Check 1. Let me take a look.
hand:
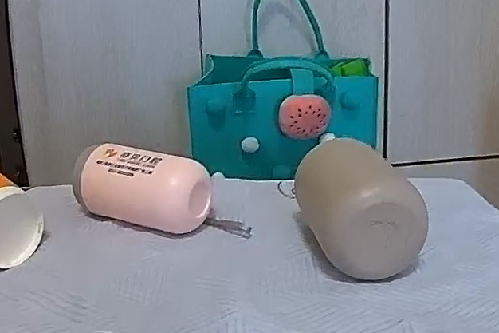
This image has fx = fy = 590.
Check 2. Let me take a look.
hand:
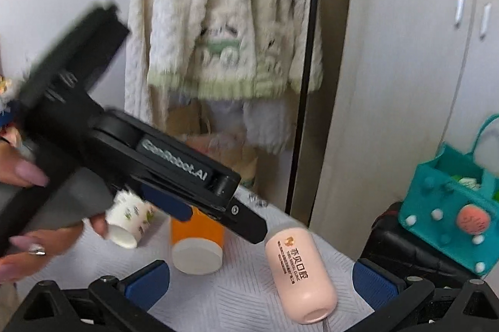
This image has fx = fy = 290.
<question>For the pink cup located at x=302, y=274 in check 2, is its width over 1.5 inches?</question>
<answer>yes</answer>
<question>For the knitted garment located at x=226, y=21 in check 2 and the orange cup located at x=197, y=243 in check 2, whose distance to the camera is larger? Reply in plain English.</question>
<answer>Of the knitted garment located at x=226, y=21 in check 2 and the orange cup located at x=197, y=243 in check 2, the one farther from the camera is the knitted garment.</answer>
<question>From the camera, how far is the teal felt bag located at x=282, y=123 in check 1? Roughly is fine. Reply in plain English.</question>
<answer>Seen from the camera, the teal felt bag located at x=282, y=123 in check 1 lies at a depth of 35 inches.</answer>
